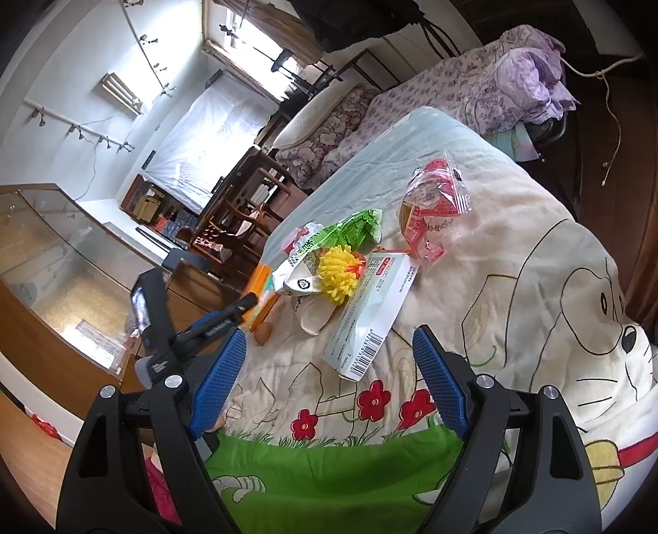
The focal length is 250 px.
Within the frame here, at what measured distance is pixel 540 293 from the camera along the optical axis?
0.105 m

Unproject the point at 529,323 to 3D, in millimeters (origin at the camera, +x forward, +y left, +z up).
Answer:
(102, -108, -33)

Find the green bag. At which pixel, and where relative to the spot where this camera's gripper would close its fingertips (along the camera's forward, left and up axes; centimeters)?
(341,238), offset (12.5, -1.0, 6.1)

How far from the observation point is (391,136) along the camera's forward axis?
376mm

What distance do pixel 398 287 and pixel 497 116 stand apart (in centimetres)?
53.9

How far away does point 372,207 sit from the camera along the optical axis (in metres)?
0.303

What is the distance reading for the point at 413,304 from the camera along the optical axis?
0.179 meters

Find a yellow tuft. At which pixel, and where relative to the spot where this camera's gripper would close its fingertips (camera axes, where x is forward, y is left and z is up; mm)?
(337, 279), offset (85, -6, 22)

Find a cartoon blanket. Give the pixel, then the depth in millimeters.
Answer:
(534, 287), 109 millimeters

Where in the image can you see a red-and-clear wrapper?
(432, 214)

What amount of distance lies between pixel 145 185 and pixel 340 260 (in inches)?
160.57

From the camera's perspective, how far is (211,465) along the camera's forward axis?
0.196 meters

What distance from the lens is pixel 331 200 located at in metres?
0.418

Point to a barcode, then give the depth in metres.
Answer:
(368, 353), 0.169 metres

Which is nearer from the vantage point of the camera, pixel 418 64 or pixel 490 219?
pixel 490 219

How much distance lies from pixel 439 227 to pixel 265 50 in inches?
107.10

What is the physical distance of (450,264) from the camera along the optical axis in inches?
6.63

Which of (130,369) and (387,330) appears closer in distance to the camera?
(387,330)

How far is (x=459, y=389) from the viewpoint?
0.068m

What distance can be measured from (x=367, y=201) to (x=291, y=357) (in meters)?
0.211

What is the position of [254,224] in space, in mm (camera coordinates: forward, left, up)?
(1459, 449, 231)

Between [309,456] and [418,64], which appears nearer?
[309,456]
